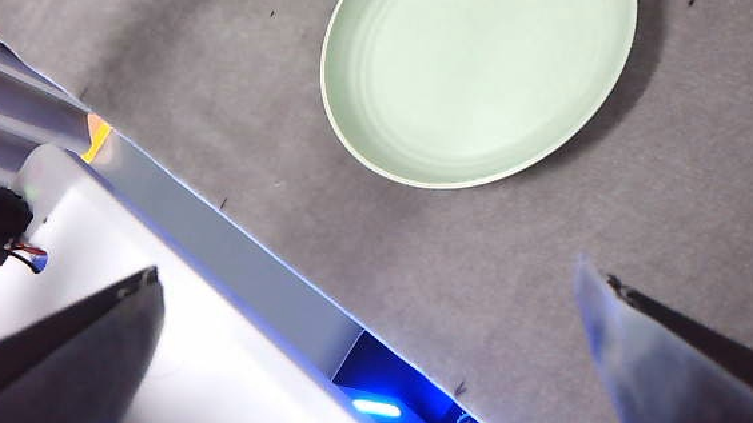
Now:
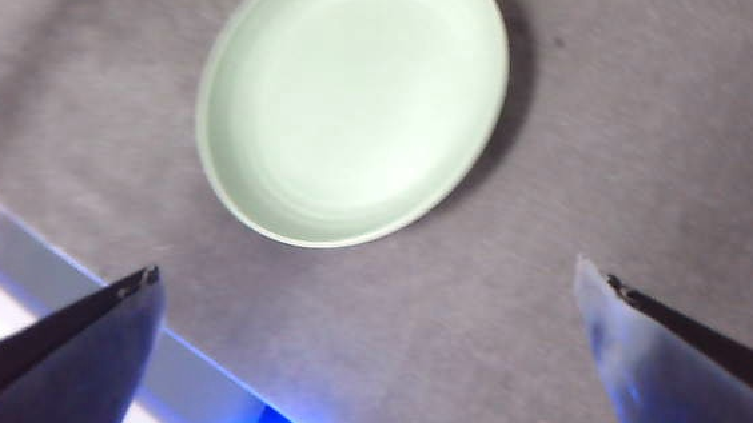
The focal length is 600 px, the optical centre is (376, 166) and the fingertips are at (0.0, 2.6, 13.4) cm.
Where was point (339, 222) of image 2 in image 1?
[447, 168]
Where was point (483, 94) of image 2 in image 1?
[607, 50]
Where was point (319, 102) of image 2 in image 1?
[434, 53]
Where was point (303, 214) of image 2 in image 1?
[413, 158]
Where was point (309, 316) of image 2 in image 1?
[416, 255]
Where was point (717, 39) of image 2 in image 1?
out of view
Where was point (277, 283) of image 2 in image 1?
[385, 222]
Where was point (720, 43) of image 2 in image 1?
out of view
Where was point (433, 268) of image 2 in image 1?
[543, 219]
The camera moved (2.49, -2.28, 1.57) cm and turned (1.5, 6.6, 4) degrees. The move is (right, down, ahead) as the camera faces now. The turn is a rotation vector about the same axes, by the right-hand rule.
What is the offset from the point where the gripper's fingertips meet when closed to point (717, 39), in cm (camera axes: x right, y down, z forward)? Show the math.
In image 1: out of view, so can't triangulate
Estimated depth ~ 30.3 cm
Right of the camera = (x - centre x) * depth / focal length = (717 - 376) * 30.3 / 600 = 17.2 cm
Down from the camera = (y - centre y) * depth / focal length = (39 - 166) * 30.3 / 600 = -6.4 cm
Offset = (right, down, depth) - fingertips = (17.2, -6.4, 30.3) - (0.0, 2.6, 13.4) = (17.2, -9.0, 16.9) cm
Between the fingers? no
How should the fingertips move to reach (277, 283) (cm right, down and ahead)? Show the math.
In image 1: (385, 222)
Lens distortion: small
With the camera's turn undone = (385, 222) rotated by (-1.5, -6.6, -4) degrees = (320, 240)
Parallax in x = 320 - 277 = 43 px
Pixels from centre = 320 - 376 = -56 px
Depth = (focal length * move right - pixels from centre * move ahead) / parallax = (600 * 2.49 - (-56) * 1.57) / 43 = (1494 - (-87.92)) / 43 = 1581.92 / 43 = 36.8 cm
Right of the camera = (x - centre x) * depth / focal length = (277 - 376) * 36.8 / 600 = -6.1 cm
Down from the camera = (y - centre y) * depth / focal length = (283 - 166) * 36.8 / 600 = 7.2 cm
Offset = (right, down, depth) - fingertips = (-6.1, 7.2, 36.8) - (0.0, 2.6, 13.4) = (-6.1, 4.6, 23.4) cm
Between the fingers? no
